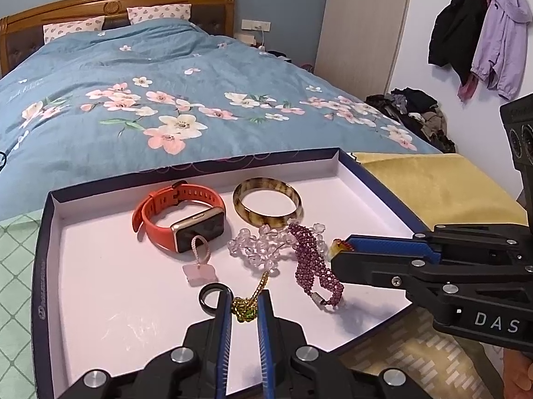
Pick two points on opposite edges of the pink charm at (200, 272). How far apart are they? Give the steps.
Physical size ~ 1.9 cm
Endpoints: (186, 276), (214, 269)
Size in pixels = sqrt((214 - 186)**2 + (276 - 269)**2) = 29 px
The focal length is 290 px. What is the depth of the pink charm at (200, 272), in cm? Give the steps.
Depth = focal length * physical size / size in pixels = 290 * 1.9 / 29 = 19.0 cm
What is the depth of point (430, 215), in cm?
28.3
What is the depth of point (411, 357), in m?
0.159
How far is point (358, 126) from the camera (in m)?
0.689
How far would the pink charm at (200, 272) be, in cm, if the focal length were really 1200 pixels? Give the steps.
Depth = focal length * physical size / size in pixels = 1200 * 1.9 / 29 = 78.6 cm
